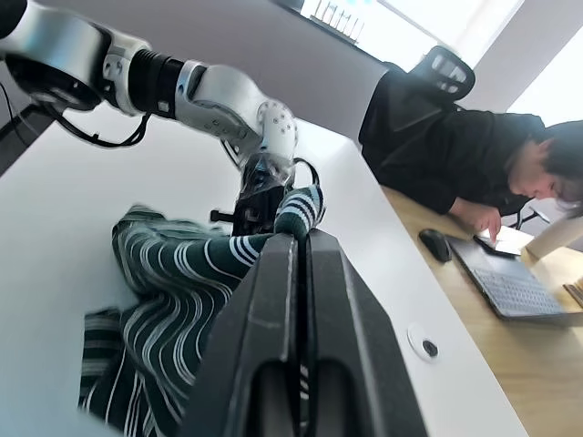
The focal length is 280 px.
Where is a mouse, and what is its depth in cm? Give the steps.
Location: (435, 241)
Opposite edges: (426, 229), (450, 259)
Size in pixels = √((450 − 426)² + (259 − 229)²) = 38 px
Actual size ≈ 9.7 cm
Distance from the camera = focal length × actual size / size in pixels = 280 × 9.7 / 38 = 71.5 cm
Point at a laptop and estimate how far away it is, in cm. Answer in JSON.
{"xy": [511, 289], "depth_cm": 73.3}
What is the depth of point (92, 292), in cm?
29.6
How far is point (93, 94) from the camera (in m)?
0.262
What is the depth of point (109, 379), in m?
0.244
